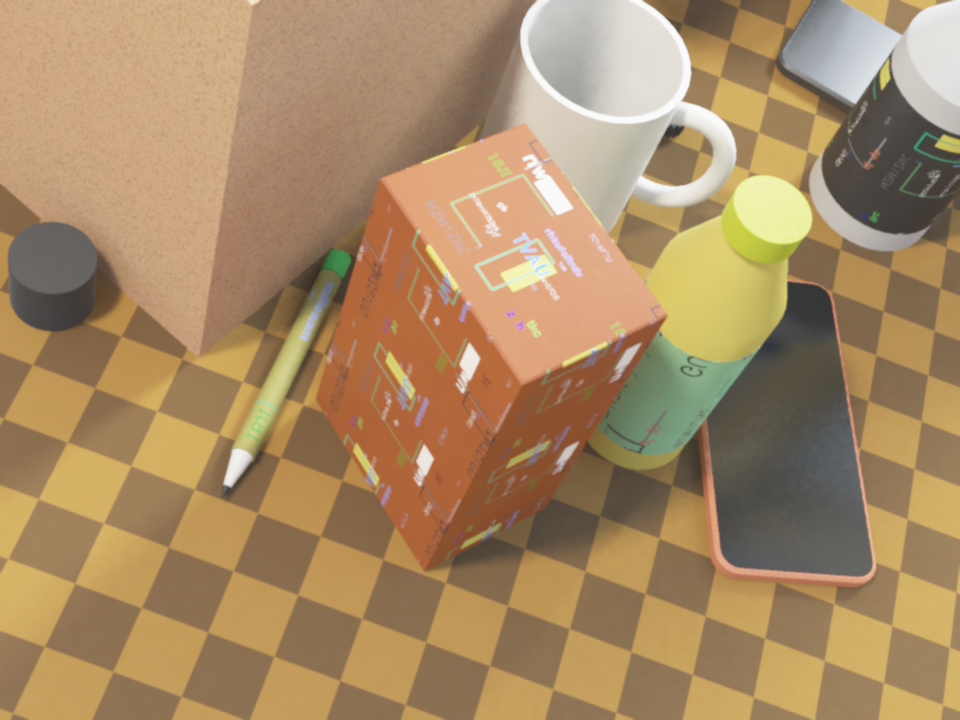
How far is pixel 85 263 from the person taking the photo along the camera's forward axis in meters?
0.631

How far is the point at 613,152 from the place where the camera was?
66.6cm

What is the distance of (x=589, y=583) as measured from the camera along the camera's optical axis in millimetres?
646

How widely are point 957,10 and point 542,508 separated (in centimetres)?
29.0

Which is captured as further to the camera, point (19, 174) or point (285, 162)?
point (19, 174)

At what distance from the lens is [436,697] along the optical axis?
0.605 metres

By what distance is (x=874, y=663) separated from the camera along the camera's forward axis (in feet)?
2.160

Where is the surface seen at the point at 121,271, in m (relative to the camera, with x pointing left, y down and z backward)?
(0.153, -0.038, -0.652)

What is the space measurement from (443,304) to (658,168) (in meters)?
0.280

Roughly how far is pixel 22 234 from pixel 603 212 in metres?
0.259

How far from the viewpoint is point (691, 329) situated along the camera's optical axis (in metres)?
0.585

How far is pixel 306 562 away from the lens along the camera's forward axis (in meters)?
0.621

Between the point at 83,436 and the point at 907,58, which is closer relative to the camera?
the point at 83,436

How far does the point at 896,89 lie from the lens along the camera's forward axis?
70.5 centimetres

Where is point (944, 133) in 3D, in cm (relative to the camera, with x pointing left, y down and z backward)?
(-21.2, -10.3, -69.9)

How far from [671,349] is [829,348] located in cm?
15.7

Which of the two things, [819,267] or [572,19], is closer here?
[572,19]
